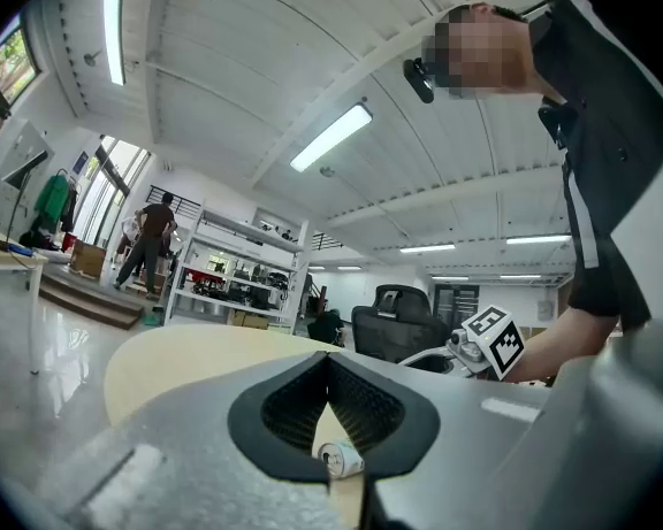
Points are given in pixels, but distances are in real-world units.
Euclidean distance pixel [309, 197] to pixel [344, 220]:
884 mm
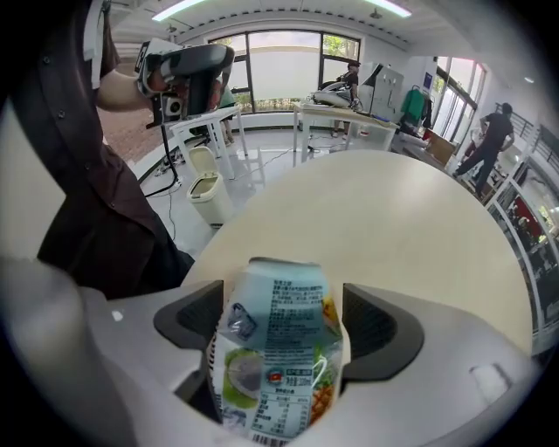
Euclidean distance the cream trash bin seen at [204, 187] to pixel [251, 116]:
2977 mm
